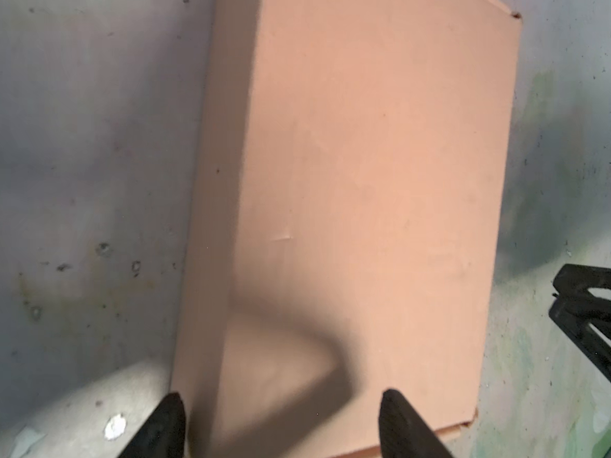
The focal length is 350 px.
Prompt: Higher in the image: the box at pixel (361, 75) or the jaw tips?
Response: The box at pixel (361, 75).

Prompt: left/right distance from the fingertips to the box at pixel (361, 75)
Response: Right: 0.024 m.

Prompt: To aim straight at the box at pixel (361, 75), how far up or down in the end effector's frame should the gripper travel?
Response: Up: 0.074 m.

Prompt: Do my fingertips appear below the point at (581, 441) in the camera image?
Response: No.

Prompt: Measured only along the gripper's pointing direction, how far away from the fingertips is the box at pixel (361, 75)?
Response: ~0.042 m.

